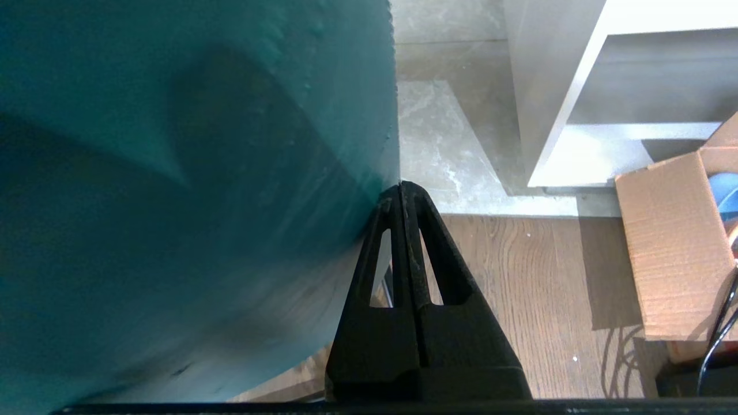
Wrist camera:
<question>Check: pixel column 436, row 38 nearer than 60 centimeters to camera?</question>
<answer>No.</answer>
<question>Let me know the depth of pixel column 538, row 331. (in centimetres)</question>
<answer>69.7</answer>
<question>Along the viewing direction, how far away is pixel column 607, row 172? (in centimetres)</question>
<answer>70.6</answer>
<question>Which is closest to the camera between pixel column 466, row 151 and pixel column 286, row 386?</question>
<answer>pixel column 286, row 386</answer>
